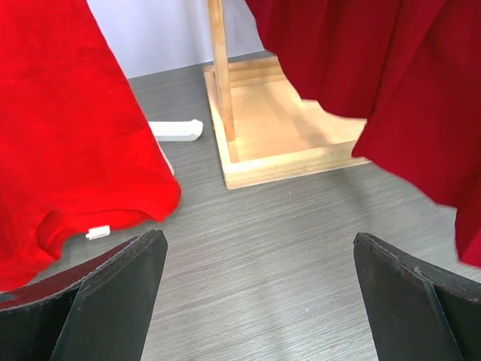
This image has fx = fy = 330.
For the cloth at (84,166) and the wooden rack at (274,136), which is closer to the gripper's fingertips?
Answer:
the cloth
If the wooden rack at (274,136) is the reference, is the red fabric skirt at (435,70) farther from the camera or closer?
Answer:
closer
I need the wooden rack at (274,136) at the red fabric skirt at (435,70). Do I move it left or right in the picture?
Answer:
right
